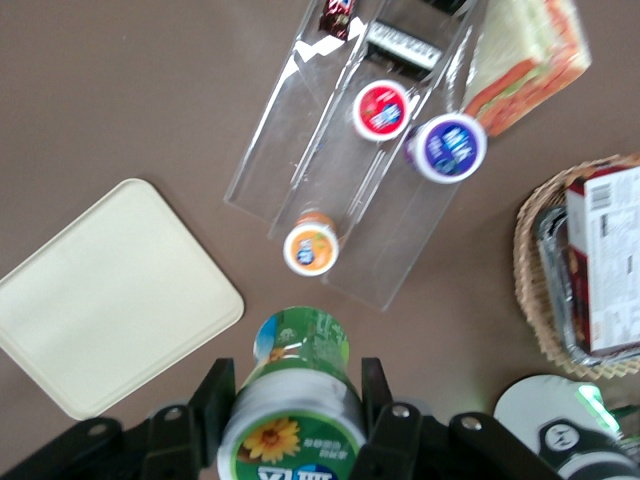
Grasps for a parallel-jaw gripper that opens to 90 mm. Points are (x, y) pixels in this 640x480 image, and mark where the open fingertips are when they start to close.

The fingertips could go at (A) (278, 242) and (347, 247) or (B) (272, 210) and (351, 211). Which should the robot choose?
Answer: A

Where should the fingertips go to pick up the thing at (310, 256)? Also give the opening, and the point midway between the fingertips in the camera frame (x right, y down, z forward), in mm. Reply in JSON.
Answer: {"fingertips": [[279, 234], [346, 251]], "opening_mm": 76, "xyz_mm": [-13, 3, 427]}

